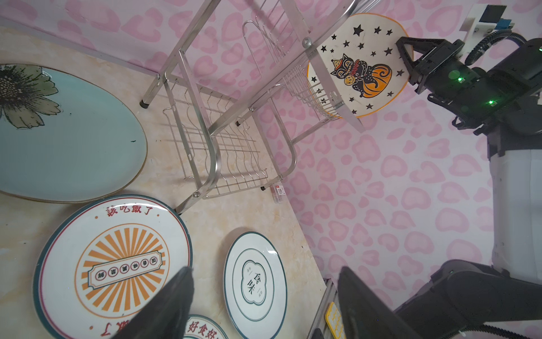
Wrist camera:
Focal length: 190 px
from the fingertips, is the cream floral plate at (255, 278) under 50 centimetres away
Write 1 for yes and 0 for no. 1
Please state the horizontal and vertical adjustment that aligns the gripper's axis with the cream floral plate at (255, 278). left 1.7 centimetres; down 31.4 centimetres
